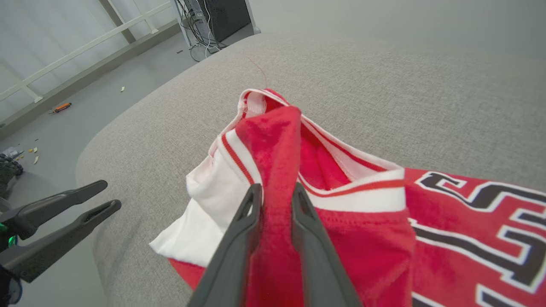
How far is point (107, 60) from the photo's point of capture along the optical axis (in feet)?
6.914

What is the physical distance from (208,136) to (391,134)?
188 millimetres

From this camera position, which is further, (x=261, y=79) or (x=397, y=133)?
(x=261, y=79)

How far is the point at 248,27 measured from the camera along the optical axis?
5.692ft

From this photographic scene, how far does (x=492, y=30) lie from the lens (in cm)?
39.4

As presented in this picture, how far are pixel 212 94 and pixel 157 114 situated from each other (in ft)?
0.321

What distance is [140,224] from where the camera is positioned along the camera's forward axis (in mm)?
203

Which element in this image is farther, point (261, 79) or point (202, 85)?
point (202, 85)

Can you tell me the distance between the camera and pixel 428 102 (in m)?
0.186

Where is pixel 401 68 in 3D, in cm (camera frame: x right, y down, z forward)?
(14.4, -11.5, 23.3)

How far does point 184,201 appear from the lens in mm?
196

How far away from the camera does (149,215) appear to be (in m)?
0.204

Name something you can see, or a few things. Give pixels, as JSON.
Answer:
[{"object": "garment", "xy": [277, 145]}]

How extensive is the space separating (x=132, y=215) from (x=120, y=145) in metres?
0.151

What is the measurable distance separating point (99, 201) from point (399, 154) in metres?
0.325

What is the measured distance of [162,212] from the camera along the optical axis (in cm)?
20.0

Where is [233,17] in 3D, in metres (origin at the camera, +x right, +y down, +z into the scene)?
(-0.317, -1.207, 1.634)

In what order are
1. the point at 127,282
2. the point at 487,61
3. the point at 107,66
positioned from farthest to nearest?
the point at 107,66 > the point at 487,61 > the point at 127,282
